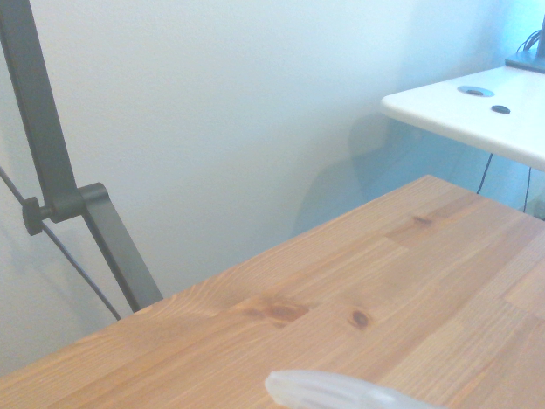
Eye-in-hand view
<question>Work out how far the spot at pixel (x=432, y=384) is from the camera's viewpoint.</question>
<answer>~386 millimetres</answer>
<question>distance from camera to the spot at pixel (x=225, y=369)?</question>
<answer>~381 millimetres</answer>
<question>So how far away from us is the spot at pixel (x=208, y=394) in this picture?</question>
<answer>~359 millimetres</answer>
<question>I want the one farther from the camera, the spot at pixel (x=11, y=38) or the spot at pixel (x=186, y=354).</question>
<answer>the spot at pixel (x=11, y=38)</answer>
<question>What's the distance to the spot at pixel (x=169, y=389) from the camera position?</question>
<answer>~361 millimetres</answer>
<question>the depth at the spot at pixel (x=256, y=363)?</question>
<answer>~388 millimetres</answer>
